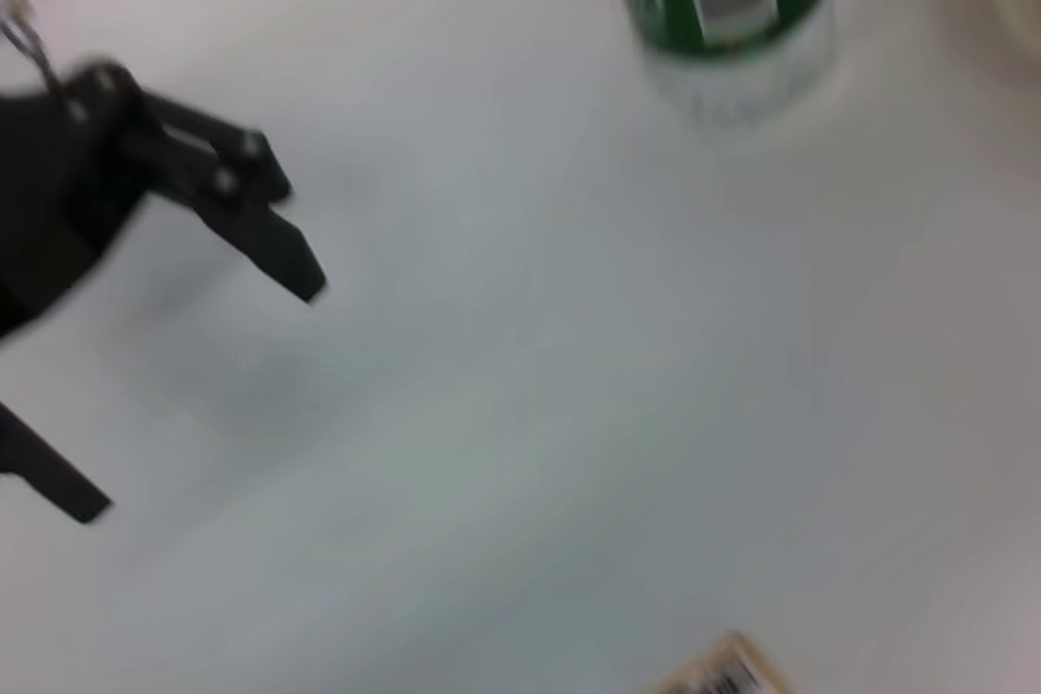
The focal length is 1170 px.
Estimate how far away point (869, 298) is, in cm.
32.8
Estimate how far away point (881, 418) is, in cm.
31.3
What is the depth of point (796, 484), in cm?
31.3
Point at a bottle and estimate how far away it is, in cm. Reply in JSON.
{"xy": [736, 47], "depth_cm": 32.9}
